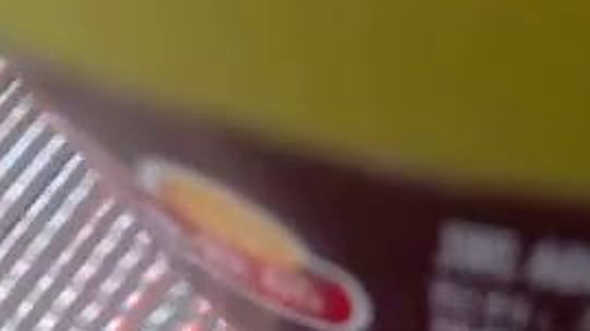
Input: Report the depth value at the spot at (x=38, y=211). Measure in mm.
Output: 294 mm
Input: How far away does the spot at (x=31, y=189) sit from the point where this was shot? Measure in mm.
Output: 299 mm
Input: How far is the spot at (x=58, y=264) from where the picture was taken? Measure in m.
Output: 0.284 m
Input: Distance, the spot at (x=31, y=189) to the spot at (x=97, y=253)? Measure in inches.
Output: 1.5 in
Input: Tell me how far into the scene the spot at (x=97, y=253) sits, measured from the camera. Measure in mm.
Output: 283 mm
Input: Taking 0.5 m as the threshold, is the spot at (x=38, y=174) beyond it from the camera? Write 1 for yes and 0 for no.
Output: 0
